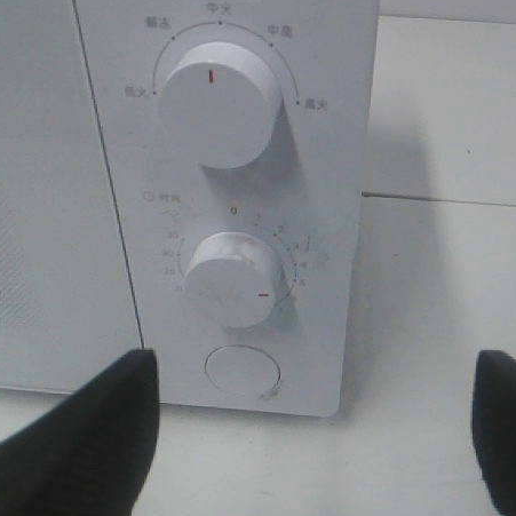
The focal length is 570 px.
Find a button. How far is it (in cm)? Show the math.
Pixel: (240, 370)
Opposite edges: (206, 372), (279, 372)
Apparent span = 279 - 206 = 73 px
True span ≈ 3.5 cm
Depth = focal length * true span / apparent span = 570 * 3.5 / 73 = 27.3 cm
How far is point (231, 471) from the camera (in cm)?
27.7
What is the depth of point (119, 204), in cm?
22.1
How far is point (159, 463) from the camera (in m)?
0.279
